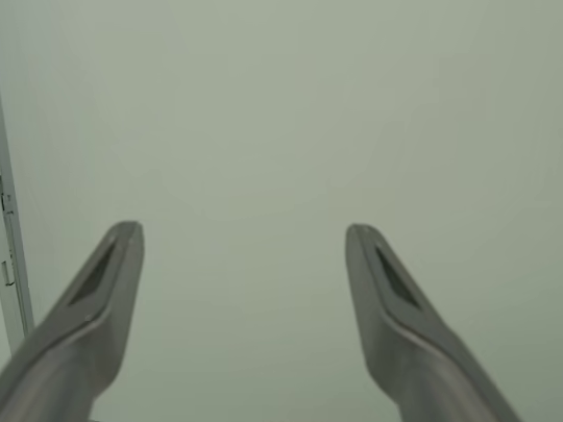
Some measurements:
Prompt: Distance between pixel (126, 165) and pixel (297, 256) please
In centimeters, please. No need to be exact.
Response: approx. 30cm

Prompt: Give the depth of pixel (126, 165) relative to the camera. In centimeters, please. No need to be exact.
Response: approx. 78cm

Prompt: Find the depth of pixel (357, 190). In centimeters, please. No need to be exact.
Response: approx. 70cm

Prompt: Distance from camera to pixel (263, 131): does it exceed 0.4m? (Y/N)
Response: Y

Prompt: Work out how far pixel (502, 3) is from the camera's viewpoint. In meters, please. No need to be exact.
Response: approx. 0.60m

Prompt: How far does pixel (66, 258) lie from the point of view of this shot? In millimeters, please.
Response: approx. 854mm

